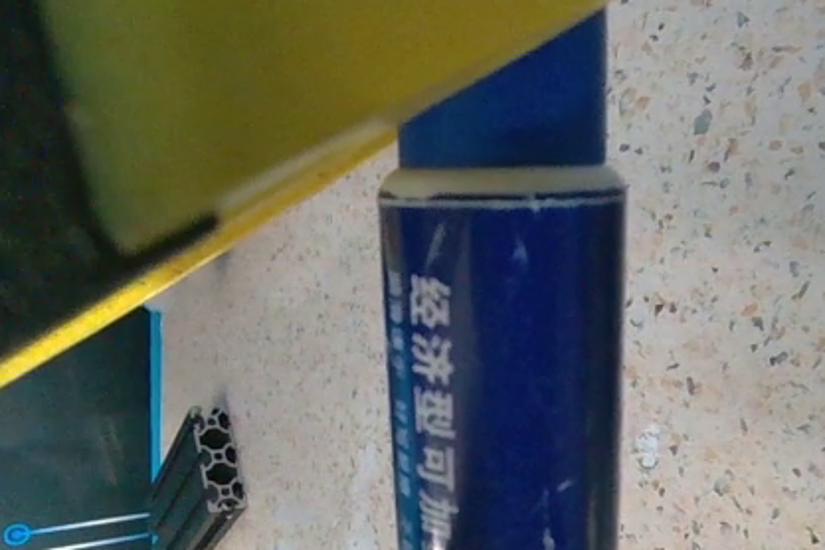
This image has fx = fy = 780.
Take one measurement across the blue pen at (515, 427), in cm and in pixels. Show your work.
Actual span ≈ 1.8 cm
Endpoints: (392, 427), (618, 427)
Span in pixels = 618 - 392 = 226 px
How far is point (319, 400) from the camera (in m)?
0.324
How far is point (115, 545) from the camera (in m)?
0.638
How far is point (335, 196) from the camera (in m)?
0.301
